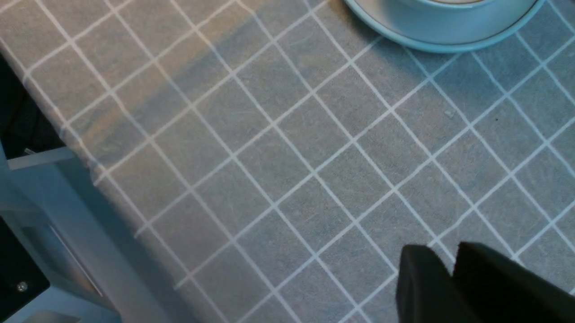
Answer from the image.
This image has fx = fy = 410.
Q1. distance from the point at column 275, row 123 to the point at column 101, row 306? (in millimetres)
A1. Somewhere around 281 mm.

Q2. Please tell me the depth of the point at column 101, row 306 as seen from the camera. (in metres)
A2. I'd say 0.423 m.

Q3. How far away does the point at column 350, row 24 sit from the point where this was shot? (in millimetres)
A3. Maybe 316 mm.

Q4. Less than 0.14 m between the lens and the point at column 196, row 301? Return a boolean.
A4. false

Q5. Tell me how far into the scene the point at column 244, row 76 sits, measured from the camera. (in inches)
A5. 12.1 in from the camera.

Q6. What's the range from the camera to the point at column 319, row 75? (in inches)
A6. 12.2 in from the camera.

